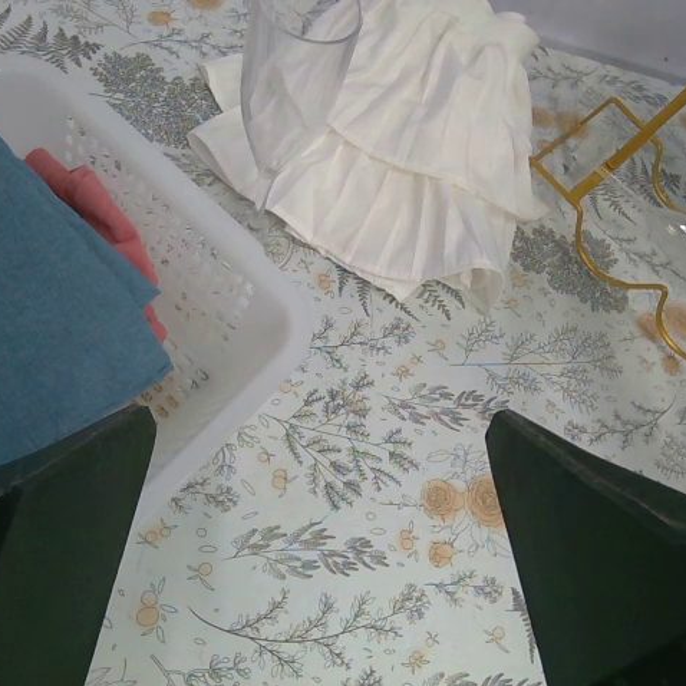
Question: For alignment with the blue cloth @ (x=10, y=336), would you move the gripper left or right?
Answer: left

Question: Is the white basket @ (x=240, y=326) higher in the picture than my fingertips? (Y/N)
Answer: Y

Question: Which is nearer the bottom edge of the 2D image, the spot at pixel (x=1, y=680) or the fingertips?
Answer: the spot at pixel (x=1, y=680)

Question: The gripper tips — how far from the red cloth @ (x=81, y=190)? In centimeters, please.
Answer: 27.4

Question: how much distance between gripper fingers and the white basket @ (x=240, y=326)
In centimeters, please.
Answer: 21.2

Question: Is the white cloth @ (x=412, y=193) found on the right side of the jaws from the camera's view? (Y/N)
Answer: Y

